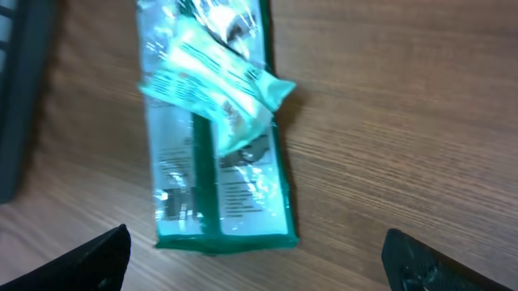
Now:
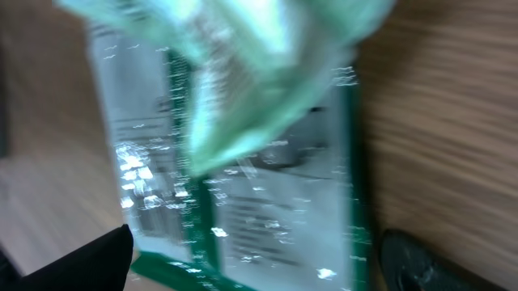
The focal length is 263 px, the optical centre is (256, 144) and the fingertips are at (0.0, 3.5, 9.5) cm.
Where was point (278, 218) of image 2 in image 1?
[249, 189]
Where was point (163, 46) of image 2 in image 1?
[193, 113]
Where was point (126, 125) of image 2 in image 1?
[166, 152]
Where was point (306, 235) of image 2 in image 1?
[264, 194]
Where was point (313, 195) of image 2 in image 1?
[266, 172]
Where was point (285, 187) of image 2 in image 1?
[253, 171]
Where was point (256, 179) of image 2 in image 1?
[239, 171]
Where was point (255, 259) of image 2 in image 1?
[238, 214]
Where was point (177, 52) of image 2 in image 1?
[200, 115]
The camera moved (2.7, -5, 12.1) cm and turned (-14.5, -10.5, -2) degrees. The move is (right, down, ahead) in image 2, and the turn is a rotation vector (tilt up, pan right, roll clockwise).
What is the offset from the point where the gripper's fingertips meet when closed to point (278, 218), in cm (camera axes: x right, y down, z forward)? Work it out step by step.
Match in image 1: (249, 189)
Lens distortion: small
Corrected for the turn = (249, 189) rotated by (14.5, 10.5, 2) degrees = (297, 122)
Disparity in y = 122 - 218 = -96 px
Pixels from centre = 122 - 144 = -22 px
Depth = (focal length * move down - pixels from centre * move ahead) / disparity = (263 * (-5) - (-22) * 12.1) / (-96) = (-1315 - (-266.2)) / (-96) = -1048.8 / (-96) = 10.9 cm
Right of the camera = (x - centre x) * depth / focal length = (278 - 256) * 10.9 / 263 = 0.9 cm
Down from the camera = (y - centre y) * depth / focal length = (218 - 144) * 10.9 / 263 = 3.1 cm
Offset = (right, down, depth) - fingertips = (0.9, 3.1, 10.9) - (0.0, 3.5, 9.5) = (0.9, -0.4, 1.4) cm
Between the fingers? maybe
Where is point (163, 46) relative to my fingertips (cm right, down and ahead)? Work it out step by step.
Match in image 1: (193, 113)
Lens distortion: small
Corrected for the turn = (193, 113) rotated by (14.5, 10.5, 2) degrees = (243, 42)
Disparity in x = 243 - 163 = 80 px
Pixels from centre = 243 - 256 = -13 px
Depth = (focal length * move right - pixels from centre * move ahead) / disparity = (263 * 2.7 - (-13) * 12.1) / 80 = (710.1 - (-157.3)) / 80 = 867.4 / 80 = 10.8 cm
Right of the camera = (x - centre x) * depth / focal length = (163 - 256) * 10.8 / 263 = -3.8 cm
Down from the camera = (y - centre y) * depth / focal length = (46 - 144) * 10.8 / 263 = -4.0 cm
Offset = (right, down, depth) - fingertips = (-3.8, -4.0, 10.8) - (0.0, 3.5, 9.5) = (-3.8, -7.5, 1.3) cm
Between the fingers? no
